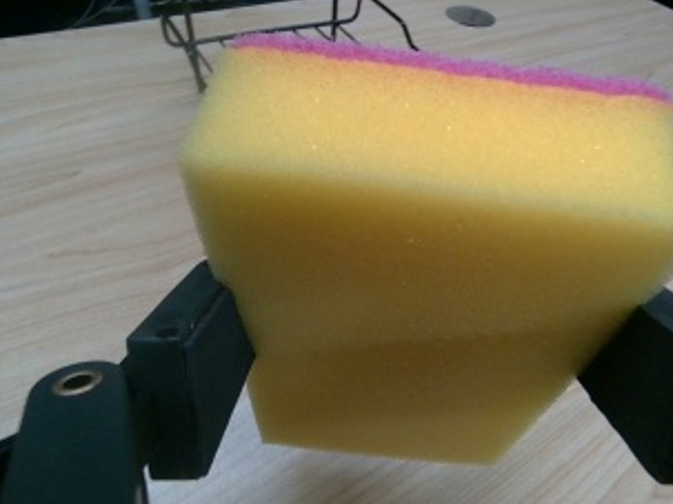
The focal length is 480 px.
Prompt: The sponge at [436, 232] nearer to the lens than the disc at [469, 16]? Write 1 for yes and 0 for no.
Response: 1

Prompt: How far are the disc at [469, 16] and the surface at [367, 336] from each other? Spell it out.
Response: forty-eight centimetres

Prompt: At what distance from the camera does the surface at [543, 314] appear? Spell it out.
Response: seven centimetres

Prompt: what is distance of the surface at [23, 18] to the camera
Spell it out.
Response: one hundred thirty-two centimetres

